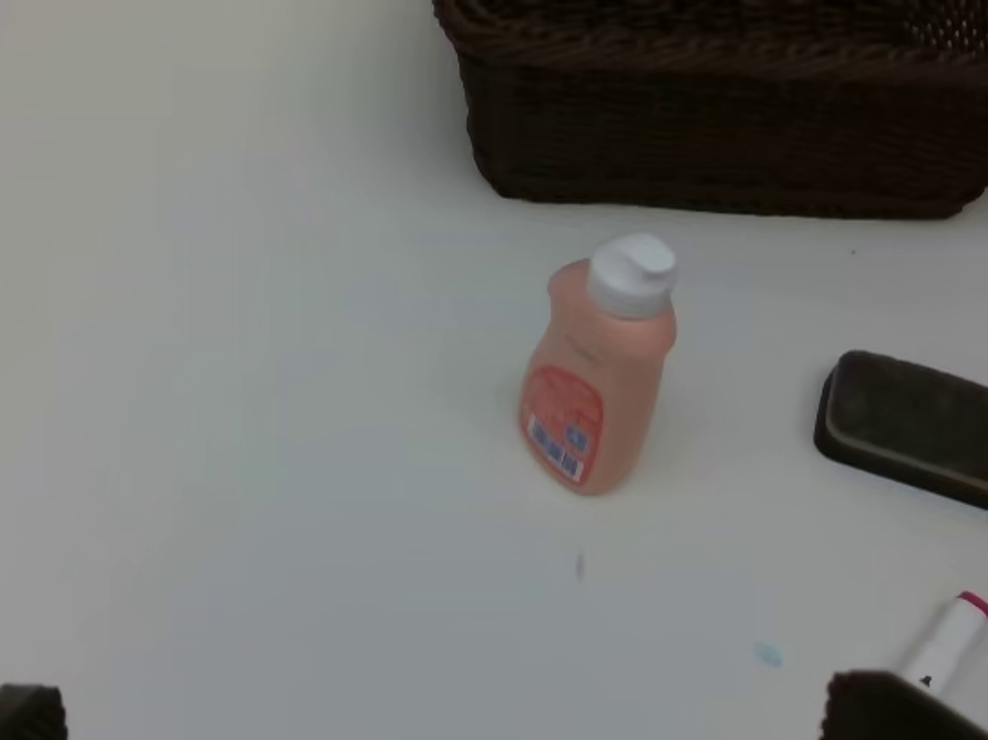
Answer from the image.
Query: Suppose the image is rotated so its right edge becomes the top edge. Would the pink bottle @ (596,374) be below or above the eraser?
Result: Below
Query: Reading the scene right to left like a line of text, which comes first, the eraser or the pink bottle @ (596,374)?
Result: The eraser
